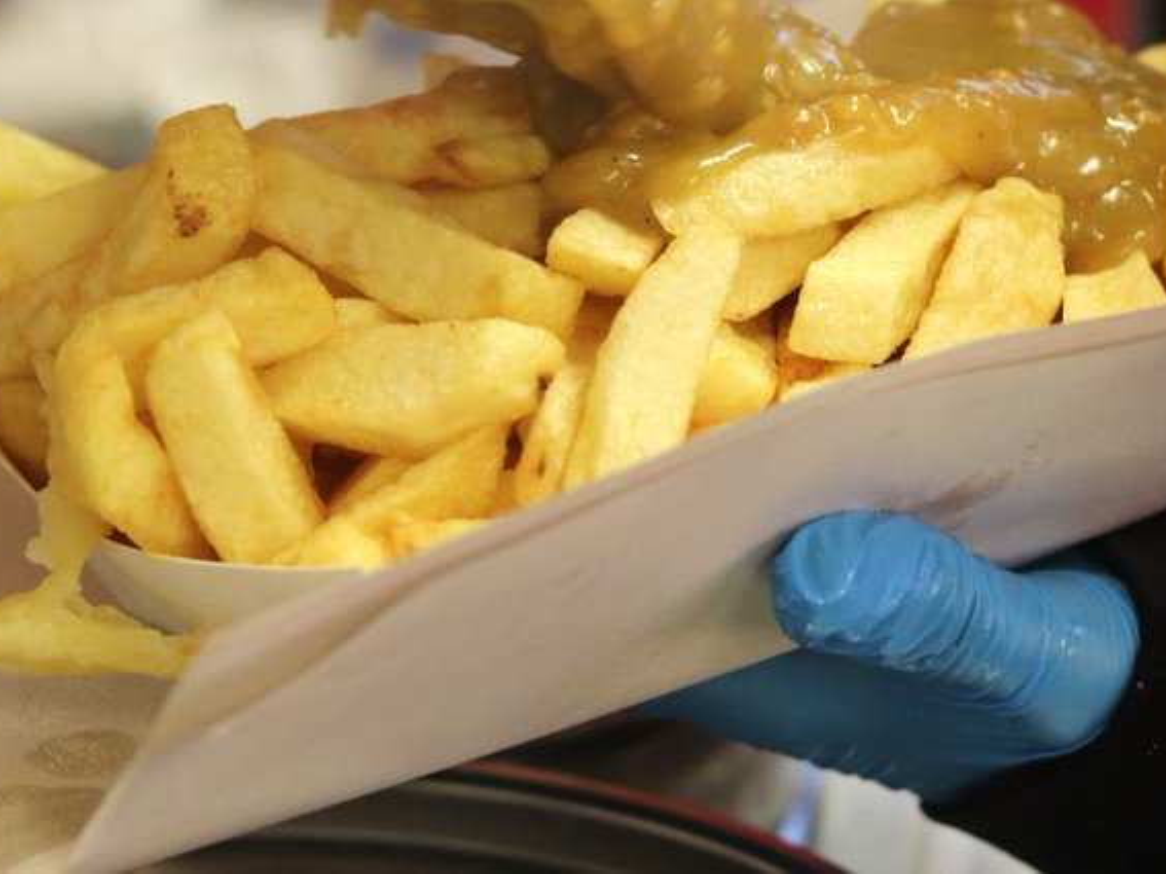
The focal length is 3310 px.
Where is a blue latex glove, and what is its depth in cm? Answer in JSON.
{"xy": [924, 657], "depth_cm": 48.1}
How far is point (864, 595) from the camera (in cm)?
46.9
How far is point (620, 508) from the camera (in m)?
0.45
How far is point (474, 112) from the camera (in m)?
0.52
